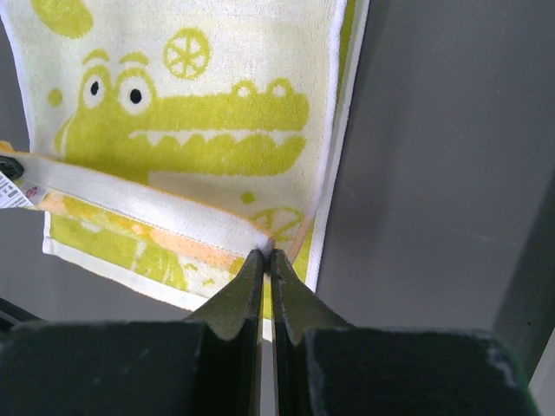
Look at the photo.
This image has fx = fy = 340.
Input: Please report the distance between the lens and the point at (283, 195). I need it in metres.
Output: Approx. 0.197 m
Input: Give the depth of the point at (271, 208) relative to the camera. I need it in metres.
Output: Approx. 0.200 m
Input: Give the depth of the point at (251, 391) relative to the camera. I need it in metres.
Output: Approx. 0.061 m
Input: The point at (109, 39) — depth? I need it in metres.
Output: Approx. 0.225 m
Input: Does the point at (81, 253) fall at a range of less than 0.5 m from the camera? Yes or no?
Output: Yes
